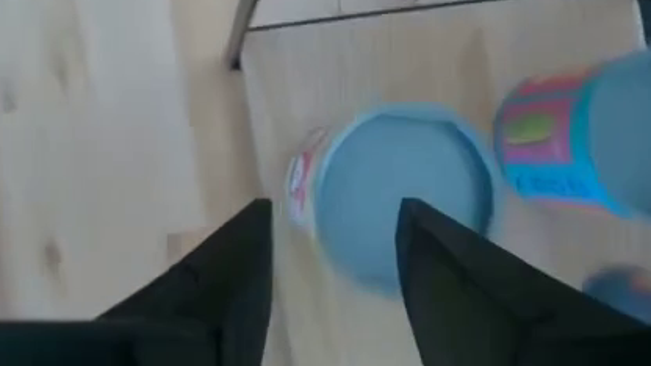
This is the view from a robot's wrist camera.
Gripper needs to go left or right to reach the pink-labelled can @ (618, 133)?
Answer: Right!
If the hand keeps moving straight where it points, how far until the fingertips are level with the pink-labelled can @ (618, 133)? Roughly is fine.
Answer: 7 centimeters in the pointing direction.
